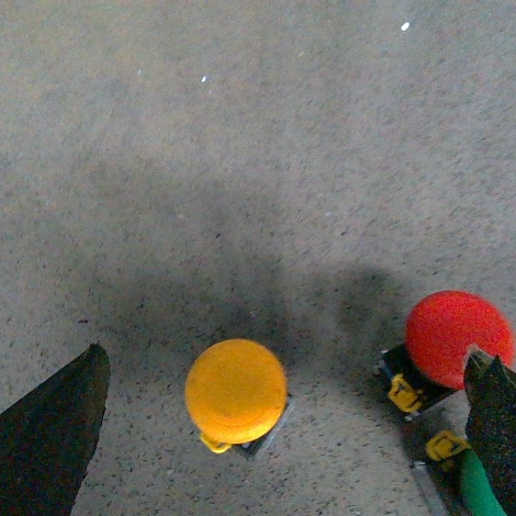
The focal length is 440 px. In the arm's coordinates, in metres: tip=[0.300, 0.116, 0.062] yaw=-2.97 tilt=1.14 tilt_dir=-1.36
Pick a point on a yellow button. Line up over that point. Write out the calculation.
Yellow button: at (235, 391)
Spot straight below the gripper: (283, 471)
Gap right in the image ≈ -0.016 m
Gap up in the image ≈ 0.012 m
Image right, in the arm's axes = (cos(yaw), sin(yaw)) = (cos(-2.97), sin(-2.97)) = (-0.985, -0.171)
Image up, in the arm's axes = (-sin(yaw), cos(yaw)) = (0.171, -0.985)
Move = gap right × image right + gap up × image up = -0.016 × (-0.985, -0.171) + 0.012 × (0.171, -0.985) = (0.018, -0.009) m
Goal = tip + move = (0.300, 0.116) + (0.018, -0.009) = (0.318, 0.107) m
Length of the move = √(0.018² + (-0.009)²) = 0.02012 m
Lined up to begin with (within 0.02 m)? 0.02012 ≥ 0.02, so no
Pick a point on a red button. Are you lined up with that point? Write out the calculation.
Red button: at (458, 339)
Spot straight below the gripper: (283, 471)
Gap right in the image ≈ 0.068 m
Gap up in the image ≈ 0.033 m
Image right, in the arm's axes = (cos(yaw), sin(yaw)) = (cos(-2.97), sin(-2.97)) = (-0.985, -0.171)
Image up, in the arm's axes = (-sin(yaw), cos(yaw)) = (0.171, -0.985)
Move = gap right × image right + gap up × image up = 0.068 × (-0.985, -0.171) + 0.033 × (0.171, -0.985) = (-0.061, -0.044) m
Goal = tip + move = (0.300, 0.116) + (-0.061, -0.044) = (0.239, 0.072) m
Length of the move = √((-0.061)² + (-0.044)²) = 0.075 m
Lined up (within 0.02 m)? 0.075 ≥ 0.02, so no
